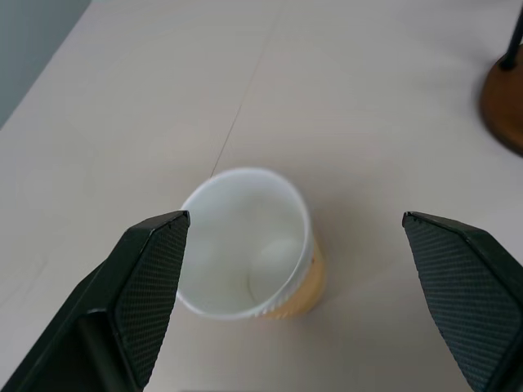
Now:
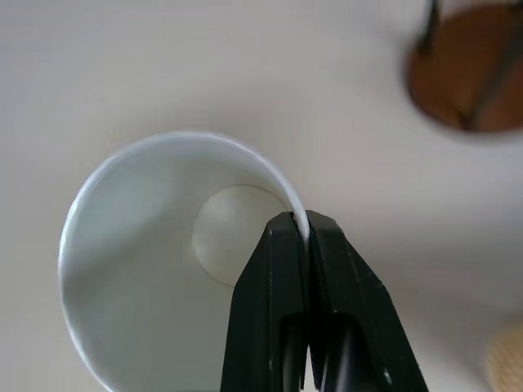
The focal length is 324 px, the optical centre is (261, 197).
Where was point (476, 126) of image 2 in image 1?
out of view
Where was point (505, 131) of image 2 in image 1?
out of view
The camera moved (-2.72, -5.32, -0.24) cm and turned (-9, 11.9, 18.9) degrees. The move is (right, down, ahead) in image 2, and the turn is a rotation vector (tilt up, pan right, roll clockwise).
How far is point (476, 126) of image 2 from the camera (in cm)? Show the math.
Match in image 1: out of view, so can't triangulate
Depth by eye ≈ 20.9 cm
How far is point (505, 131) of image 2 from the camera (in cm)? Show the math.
Match in image 1: out of view, so can't triangulate
Depth by eye ≈ 20.5 cm
